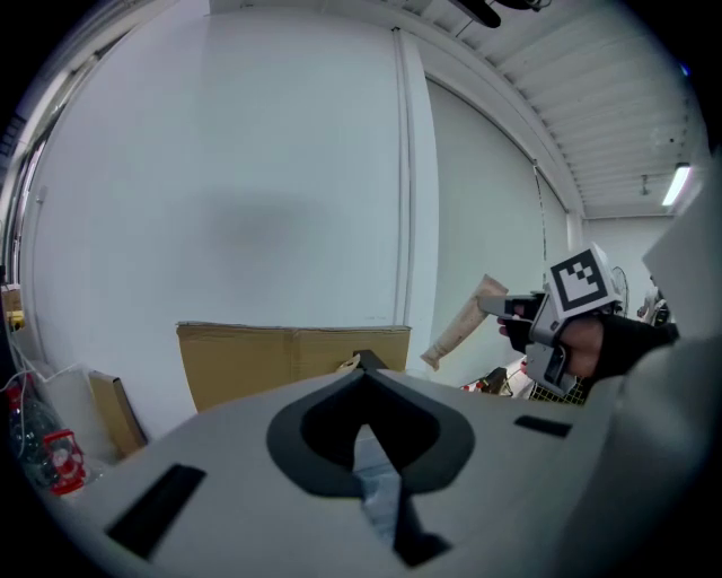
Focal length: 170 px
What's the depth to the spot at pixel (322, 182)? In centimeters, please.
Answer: 38.1 cm
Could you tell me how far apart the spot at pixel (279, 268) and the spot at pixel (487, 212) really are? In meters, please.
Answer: 1.077 m
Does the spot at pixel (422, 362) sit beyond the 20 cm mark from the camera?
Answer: yes
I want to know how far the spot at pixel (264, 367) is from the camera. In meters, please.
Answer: 0.351 m
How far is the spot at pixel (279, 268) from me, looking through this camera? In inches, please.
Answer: 14.6 in
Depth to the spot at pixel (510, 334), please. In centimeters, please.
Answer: 21.3 cm
